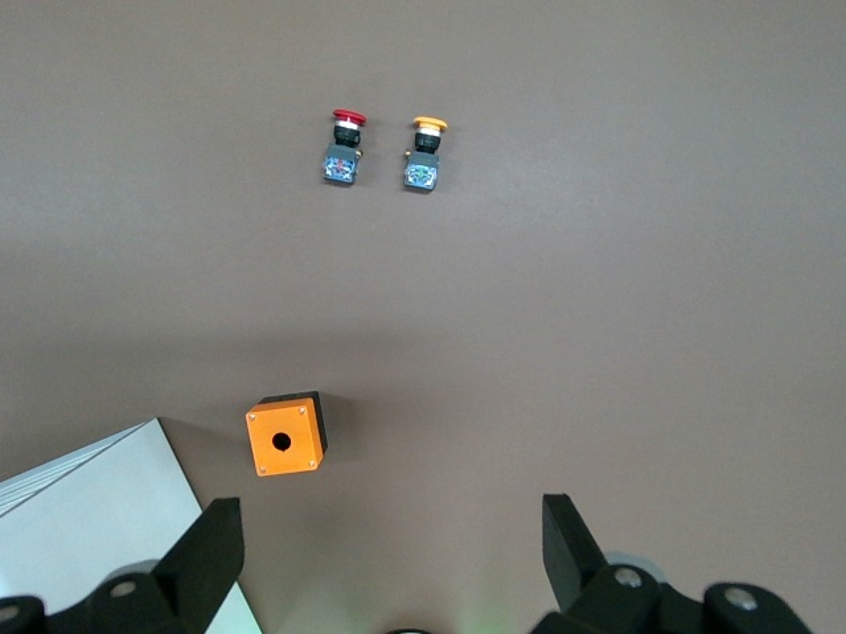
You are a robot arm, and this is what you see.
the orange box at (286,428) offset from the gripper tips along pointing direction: 16 in.
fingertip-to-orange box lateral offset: 6 in left.
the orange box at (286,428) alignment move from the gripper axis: 6 in left, 4 in down.
